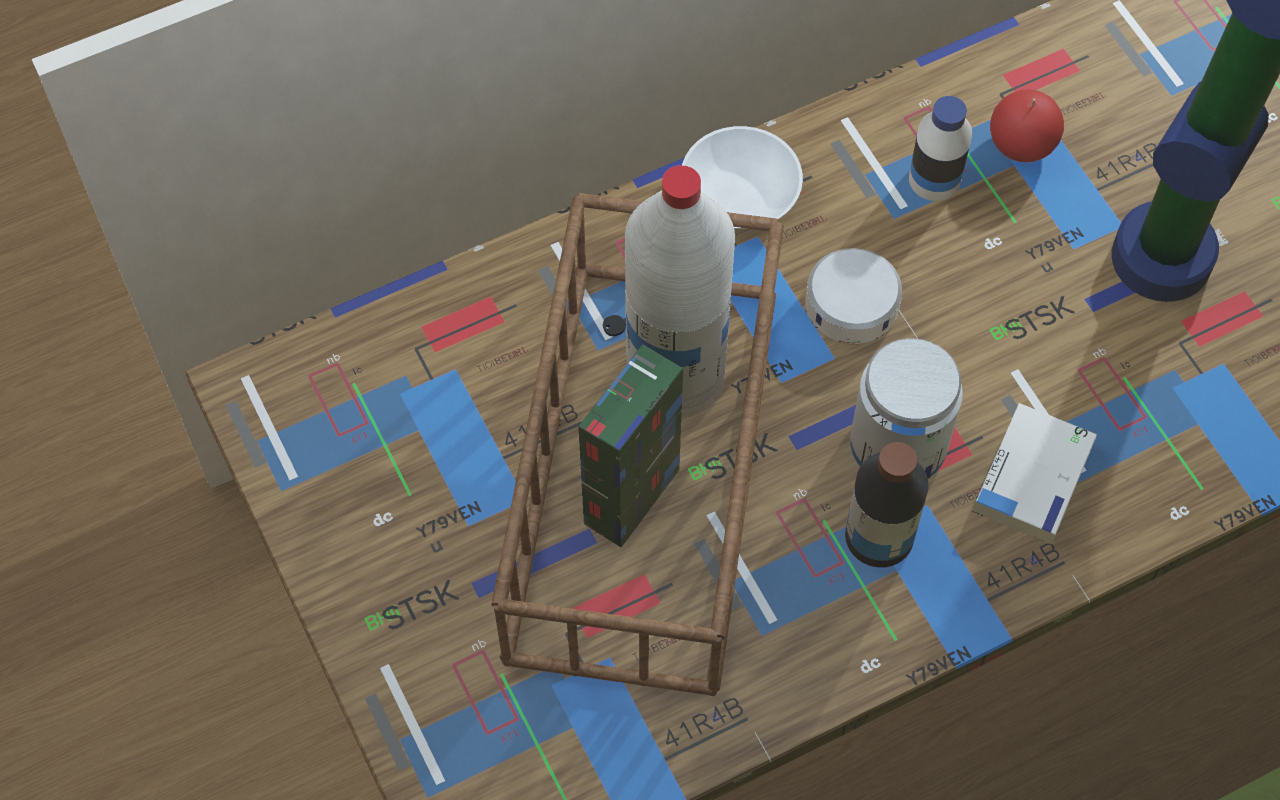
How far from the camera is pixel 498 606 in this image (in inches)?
65.69

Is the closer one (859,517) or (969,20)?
(859,517)

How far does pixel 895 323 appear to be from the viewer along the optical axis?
1935 millimetres

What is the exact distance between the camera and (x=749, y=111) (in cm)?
248.6

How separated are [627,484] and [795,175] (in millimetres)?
401

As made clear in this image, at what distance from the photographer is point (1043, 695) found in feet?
8.17

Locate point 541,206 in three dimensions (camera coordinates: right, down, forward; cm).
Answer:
(-11.3, -22.1, 244.1)

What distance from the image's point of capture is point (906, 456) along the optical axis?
1705 mm

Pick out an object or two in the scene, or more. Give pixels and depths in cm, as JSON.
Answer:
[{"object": "box", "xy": [1034, 473], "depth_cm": 184.0}, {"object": "jar", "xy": [908, 402], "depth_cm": 175.9}]

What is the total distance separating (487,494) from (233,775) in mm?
762

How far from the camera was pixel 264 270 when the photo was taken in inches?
89.83

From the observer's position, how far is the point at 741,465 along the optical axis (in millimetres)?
1725

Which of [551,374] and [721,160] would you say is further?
[721,160]

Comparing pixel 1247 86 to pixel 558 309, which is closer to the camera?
pixel 1247 86

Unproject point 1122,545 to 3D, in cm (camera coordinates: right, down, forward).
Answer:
(41.4, 12.5, 183.3)

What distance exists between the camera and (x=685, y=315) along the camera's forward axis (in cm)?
172.9

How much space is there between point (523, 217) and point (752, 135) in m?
0.50

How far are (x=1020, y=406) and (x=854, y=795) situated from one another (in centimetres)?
72.5
